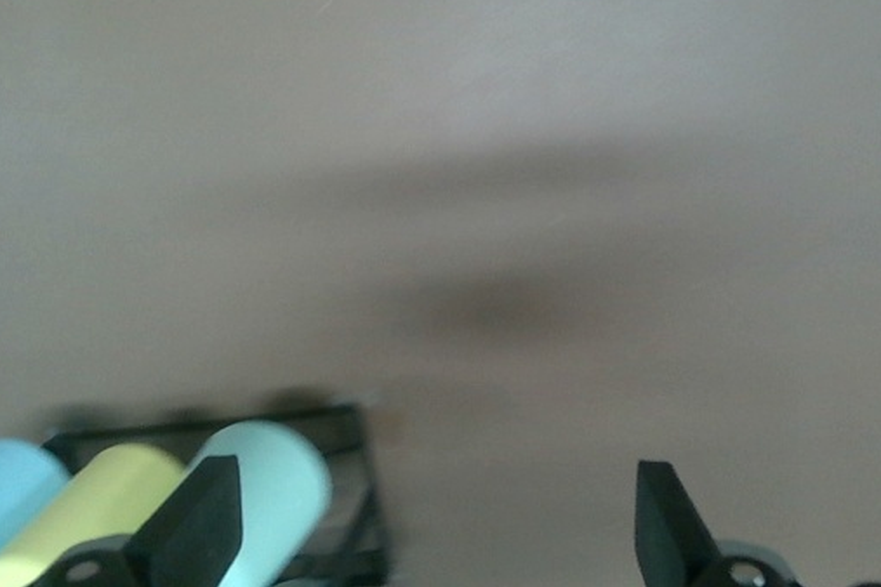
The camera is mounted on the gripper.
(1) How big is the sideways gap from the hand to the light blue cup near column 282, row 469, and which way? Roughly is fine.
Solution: Left: 10 centimeters.
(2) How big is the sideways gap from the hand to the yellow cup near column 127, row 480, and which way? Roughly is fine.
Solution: Left: 18 centimeters.
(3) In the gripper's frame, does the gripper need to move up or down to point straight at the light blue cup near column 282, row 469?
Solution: Down.
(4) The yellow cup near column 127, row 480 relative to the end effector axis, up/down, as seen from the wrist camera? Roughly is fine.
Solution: Down: 10 centimeters.
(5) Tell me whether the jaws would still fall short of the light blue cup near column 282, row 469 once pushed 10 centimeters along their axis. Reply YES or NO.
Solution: YES.
